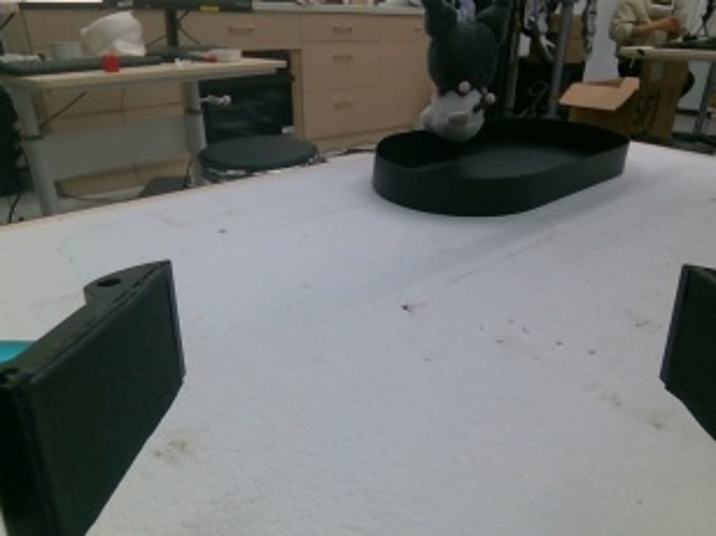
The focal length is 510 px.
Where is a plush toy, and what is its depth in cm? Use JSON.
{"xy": [465, 40], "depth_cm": 43.9}
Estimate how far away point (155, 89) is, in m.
2.116
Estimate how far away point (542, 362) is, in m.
0.221
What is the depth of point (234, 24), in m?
2.438
